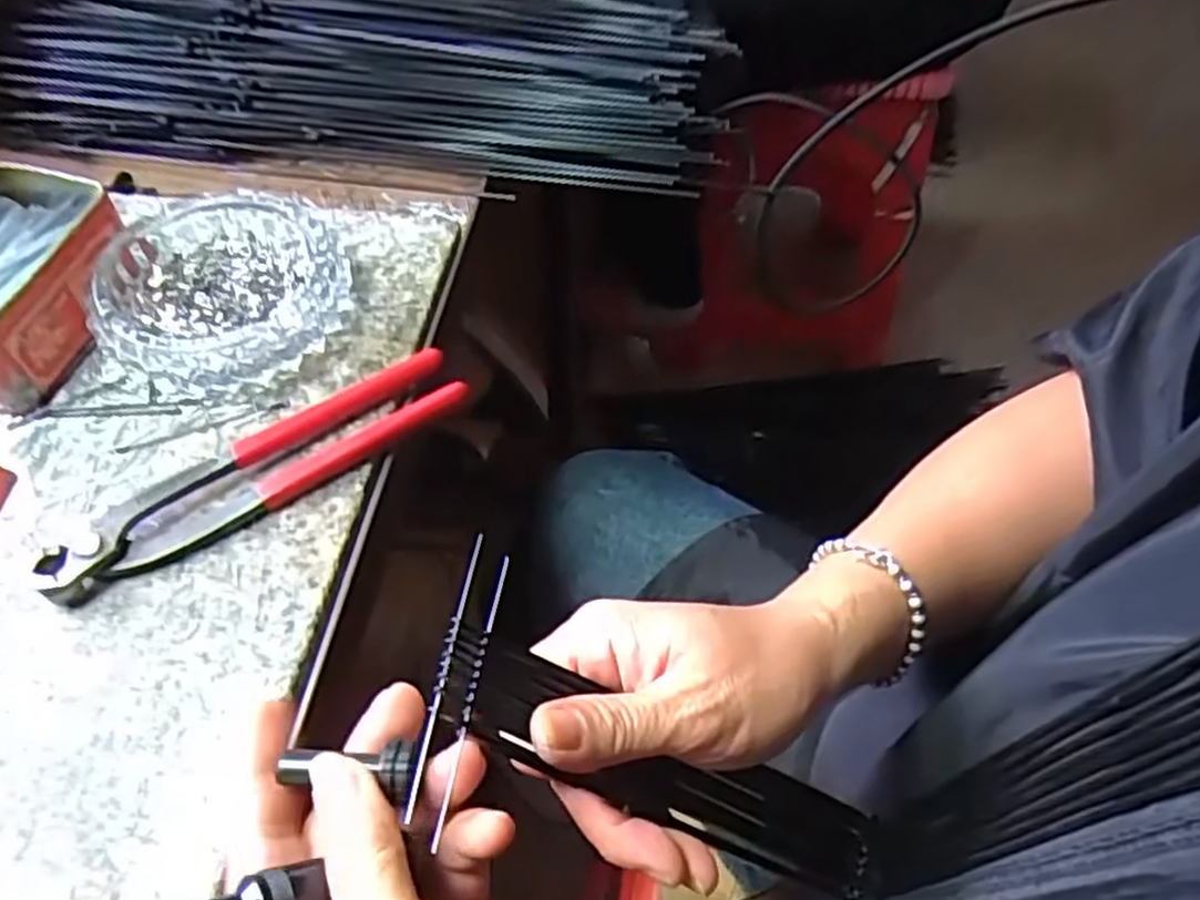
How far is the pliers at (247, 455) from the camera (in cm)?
37.4
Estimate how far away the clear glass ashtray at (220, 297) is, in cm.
42.0
